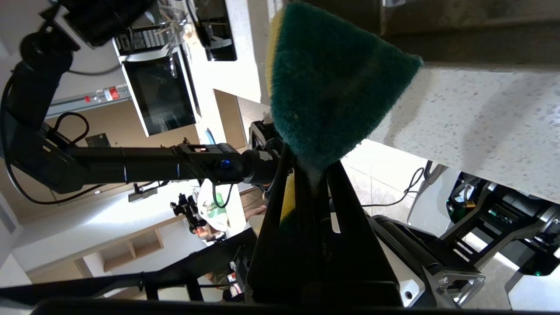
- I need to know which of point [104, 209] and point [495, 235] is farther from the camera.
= point [104, 209]
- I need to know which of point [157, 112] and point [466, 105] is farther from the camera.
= point [157, 112]
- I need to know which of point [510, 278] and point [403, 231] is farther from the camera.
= point [510, 278]
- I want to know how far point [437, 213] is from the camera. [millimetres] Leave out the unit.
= 1085
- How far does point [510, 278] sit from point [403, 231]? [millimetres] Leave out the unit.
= 680
